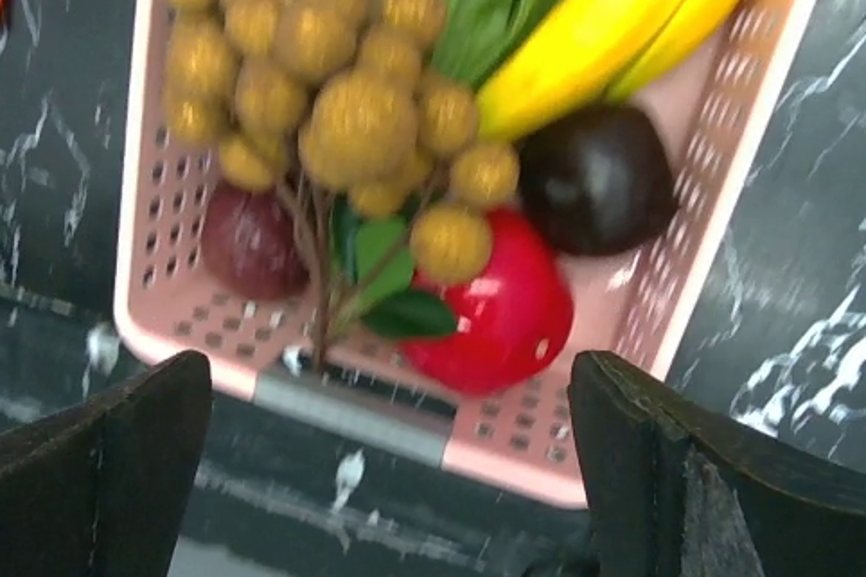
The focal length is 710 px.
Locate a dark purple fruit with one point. (599, 177)
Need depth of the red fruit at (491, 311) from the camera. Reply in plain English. 10.2 inches, roughly.
